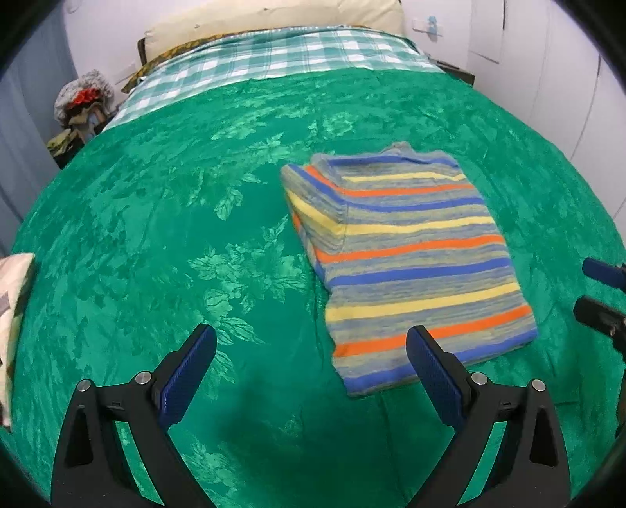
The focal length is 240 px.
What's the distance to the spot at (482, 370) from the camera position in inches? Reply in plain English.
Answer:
The spot at (482, 370) has a depth from the camera of 5.5 inches.
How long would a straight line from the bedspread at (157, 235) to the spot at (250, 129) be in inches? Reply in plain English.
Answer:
The distance from the bedspread at (157, 235) to the spot at (250, 129) is 10.2 inches.
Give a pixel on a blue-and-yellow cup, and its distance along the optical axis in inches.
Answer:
There isn't a blue-and-yellow cup in this view.
